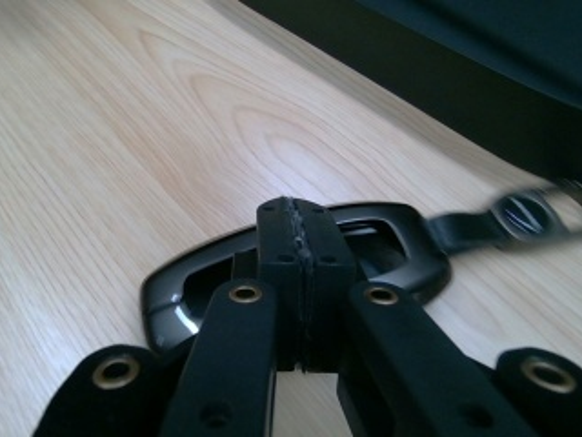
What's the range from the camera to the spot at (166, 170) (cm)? Roughly 14.6 centimeters from the viewpoint.
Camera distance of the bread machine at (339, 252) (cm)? I can't spot any bread machine.
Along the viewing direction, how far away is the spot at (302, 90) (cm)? It's about 17.4 centimeters away.
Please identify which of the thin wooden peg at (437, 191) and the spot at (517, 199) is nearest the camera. I can't find the thin wooden peg in this picture.
